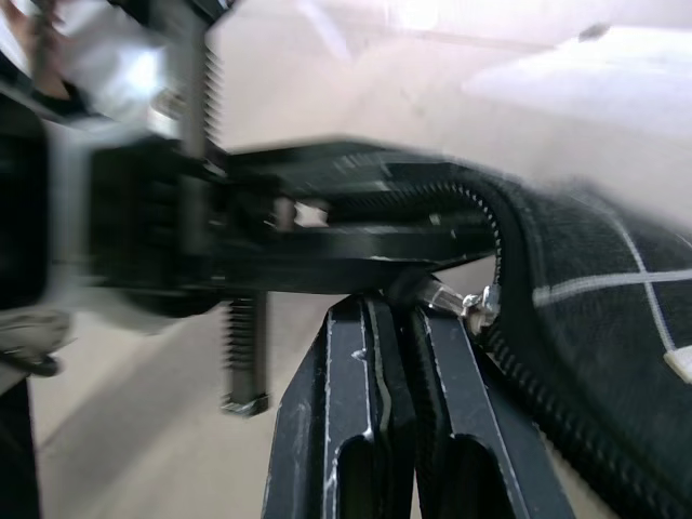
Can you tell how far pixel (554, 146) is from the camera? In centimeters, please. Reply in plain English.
The estimated depth of pixel (554, 146) from the camera is 18.1 centimeters.
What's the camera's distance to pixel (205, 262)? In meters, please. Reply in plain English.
The camera is separated from pixel (205, 262) by 0.105 meters.
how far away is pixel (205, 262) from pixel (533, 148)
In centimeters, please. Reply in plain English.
The estimated distance from pixel (205, 262) to pixel (533, 148) is 15.2 centimeters.
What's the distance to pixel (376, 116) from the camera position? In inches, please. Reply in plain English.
Pixel (376, 116) has a depth from the camera of 10.1 inches.
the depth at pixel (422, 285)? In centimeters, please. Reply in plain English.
Pixel (422, 285) sits 8.1 centimeters from the camera.
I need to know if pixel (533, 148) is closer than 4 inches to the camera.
No.
